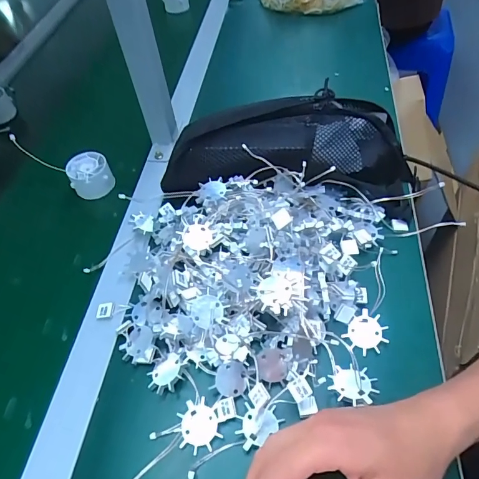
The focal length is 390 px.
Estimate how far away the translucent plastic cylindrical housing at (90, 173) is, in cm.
50.2
